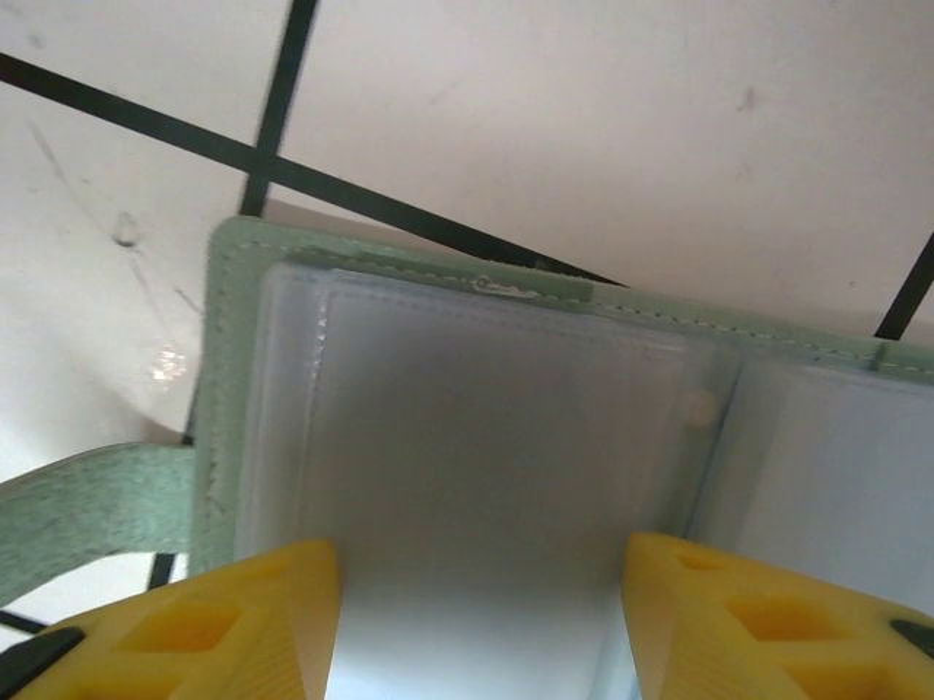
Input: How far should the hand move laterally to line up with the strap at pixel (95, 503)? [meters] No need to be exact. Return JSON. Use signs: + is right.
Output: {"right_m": -0.06}
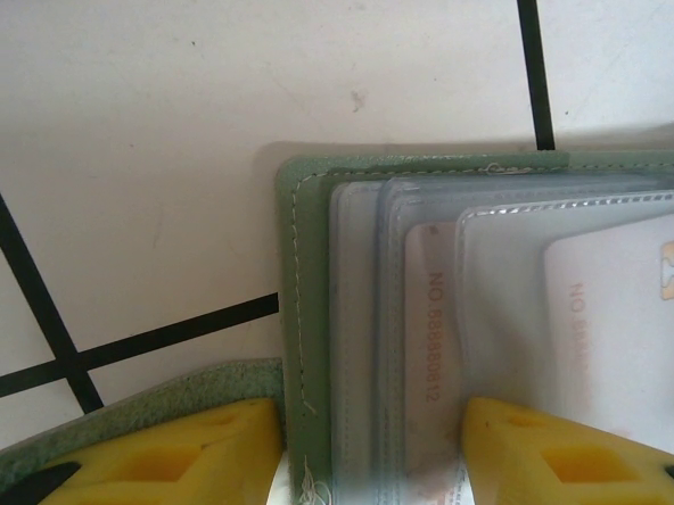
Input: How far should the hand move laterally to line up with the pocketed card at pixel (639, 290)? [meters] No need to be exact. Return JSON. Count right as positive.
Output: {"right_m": 0.05}
